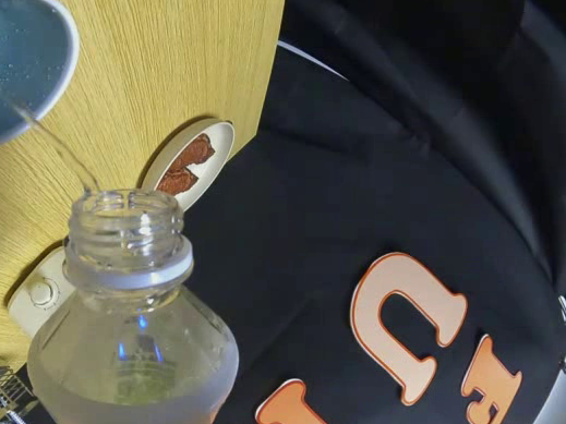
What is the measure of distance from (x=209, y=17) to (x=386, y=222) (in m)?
0.666

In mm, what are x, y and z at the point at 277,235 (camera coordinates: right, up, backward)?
(-11, -57, -755)

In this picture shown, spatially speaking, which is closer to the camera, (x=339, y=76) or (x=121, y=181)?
(x=121, y=181)

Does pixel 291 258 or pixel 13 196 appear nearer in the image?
pixel 13 196

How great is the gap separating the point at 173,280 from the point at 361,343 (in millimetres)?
697

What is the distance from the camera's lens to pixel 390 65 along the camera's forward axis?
0.895m

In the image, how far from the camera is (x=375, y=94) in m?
0.997

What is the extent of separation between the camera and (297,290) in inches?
27.70

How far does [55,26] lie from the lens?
112 mm

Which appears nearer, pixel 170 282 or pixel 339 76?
pixel 170 282

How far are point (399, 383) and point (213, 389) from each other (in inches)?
29.11

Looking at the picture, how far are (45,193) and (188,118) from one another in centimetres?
21.6

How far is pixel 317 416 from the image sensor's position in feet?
1.920

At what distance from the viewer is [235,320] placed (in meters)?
0.639

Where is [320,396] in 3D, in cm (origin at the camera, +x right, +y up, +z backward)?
(10.0, -38.8, -60.7)

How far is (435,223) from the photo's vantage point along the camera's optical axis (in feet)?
2.953

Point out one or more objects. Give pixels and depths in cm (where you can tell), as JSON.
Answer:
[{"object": "clear plastic bottle", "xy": [131, 363]}, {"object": "round printed coaster", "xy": [192, 161], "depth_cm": 51.8}]

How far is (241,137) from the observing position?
69.0cm
